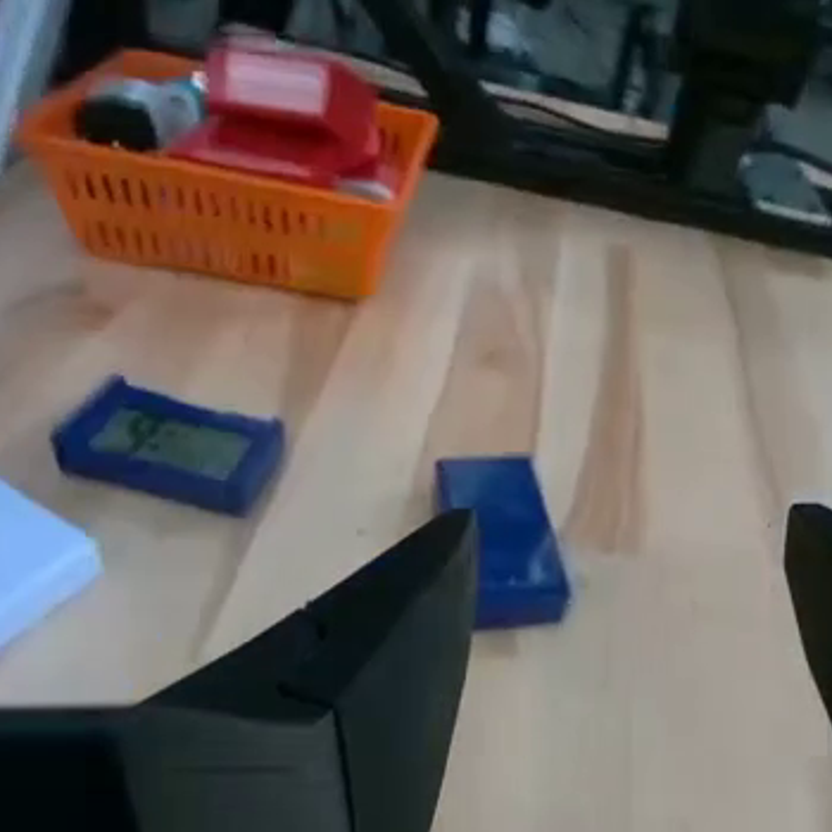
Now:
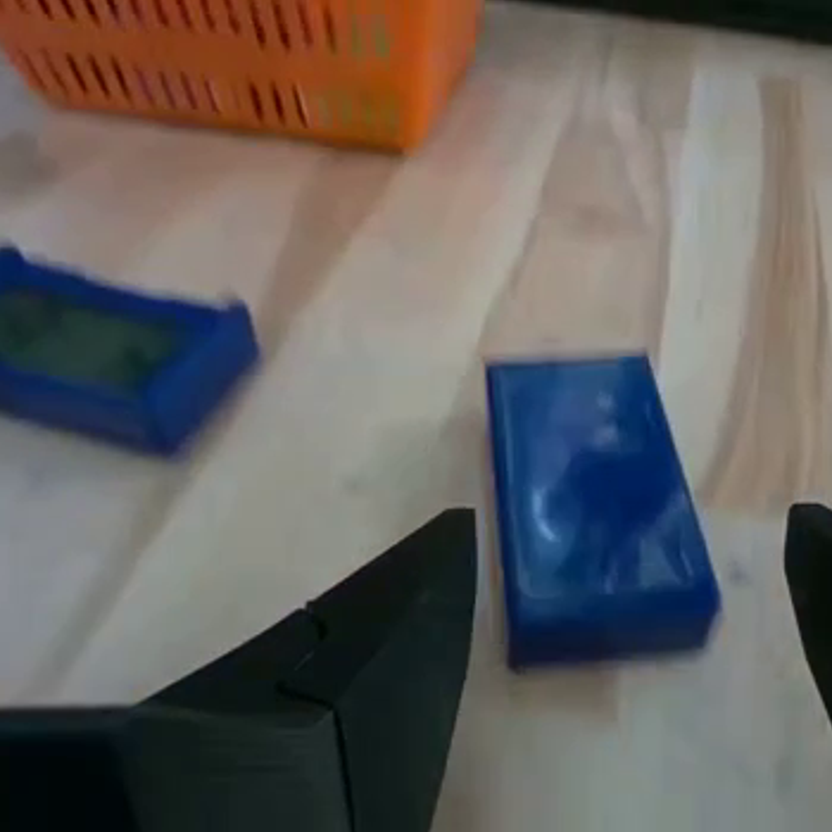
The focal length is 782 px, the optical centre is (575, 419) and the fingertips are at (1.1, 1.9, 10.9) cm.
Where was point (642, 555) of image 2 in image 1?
[528, 567]
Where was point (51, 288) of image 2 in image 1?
[151, 404]
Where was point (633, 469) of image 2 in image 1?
[524, 521]
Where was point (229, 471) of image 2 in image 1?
[279, 526]
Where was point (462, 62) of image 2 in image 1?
[397, 232]
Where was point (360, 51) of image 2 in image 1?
[338, 238]
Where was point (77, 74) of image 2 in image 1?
[121, 239]
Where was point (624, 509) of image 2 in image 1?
[516, 542]
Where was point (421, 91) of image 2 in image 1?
[375, 263]
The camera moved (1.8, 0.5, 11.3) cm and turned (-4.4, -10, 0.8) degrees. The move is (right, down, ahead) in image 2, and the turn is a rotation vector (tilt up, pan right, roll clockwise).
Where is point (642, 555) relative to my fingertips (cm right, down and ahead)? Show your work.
Same point in image 1: (528, 567)
Lens distortion: small
Without the rotation = (528, 567) rotated by (4.4, 10, -0.8) degrees = (666, 506)
Shift in y = 506 - 555 = -49 px
Pixels from centre = 506 - 419 = 87 px
Depth = (focal length * move down - pixels from centre * move ahead) / shift = (782 * 0.5 - 87 * 11.3) / (-49) = (391 - 983.1) / (-49) = -592.1 / (-49) = 12.1 cm
Right of the camera = (x - centre x) * depth / focal length = (642 - 575) * 12.1 / 782 = 1.0 cm
Down from the camera = (y - centre y) * depth / focal length = (555 - 419) * 12.1 / 782 = 2.1 cm
From the fingertips = (right, down, depth) - fingertips = (1.0, 2.1, 12.1) - (1.1, 1.9, 10.9) = (-0.1, 0.2, 1.2) cm
Between the fingers? maybe
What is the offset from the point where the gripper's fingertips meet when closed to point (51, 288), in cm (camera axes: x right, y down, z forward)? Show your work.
Same point in image 1: (151, 404)
Lens distortion: small
Without the rotation = (151, 404) rotated by (4.4, 10, -0.8) degrees = (312, 352)
Shift in x = 312 - 51 = 261 px
Pixels from centre = 312 - 575 = -263 px
Depth = (focal length * move right - pixels from centre * move ahead) / shift = (782 * 1.8 - (-263) * 11.3) / 261 = (1407.6 - (-2971.9)) / 261 = 4379.5 / 261 = 16.8 cm
Right of the camera = (x - centre x) * depth / focal length = (51 - 575) * 16.8 / 782 = -11.3 cm
Down from the camera = (y - centre y) * depth / focal length = (288 - 419) * 16.8 / 782 = -2.8 cm
From the fingertips = (right, down, depth) - fingertips = (-11.3, -2.8, 16.8) - (1.1, 1.9, 10.9) = (-12.4, -4.7, 5.9) cm
Between the fingers? no
